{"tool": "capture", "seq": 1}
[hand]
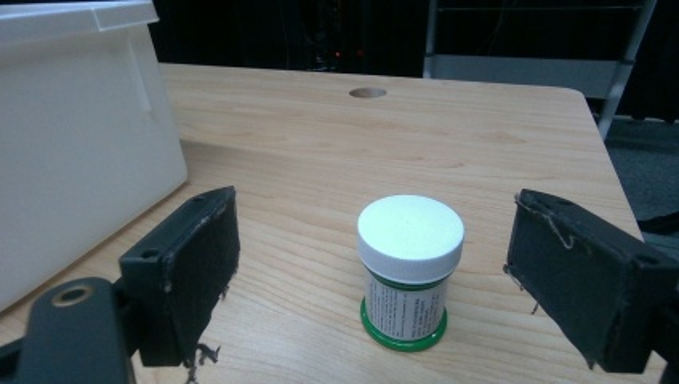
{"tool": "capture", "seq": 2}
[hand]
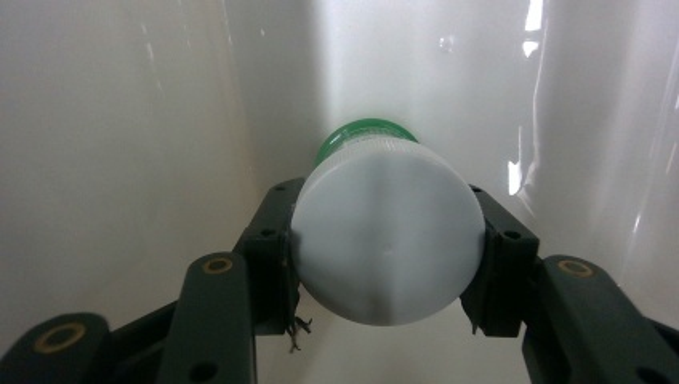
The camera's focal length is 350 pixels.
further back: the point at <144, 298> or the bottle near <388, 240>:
the point at <144, 298>
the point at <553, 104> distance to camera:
12.4 centimeters
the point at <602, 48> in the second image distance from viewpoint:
11.6 centimeters
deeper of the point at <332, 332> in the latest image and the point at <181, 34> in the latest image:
the point at <332, 332> in the latest image
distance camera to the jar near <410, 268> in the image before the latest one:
12.0 centimeters
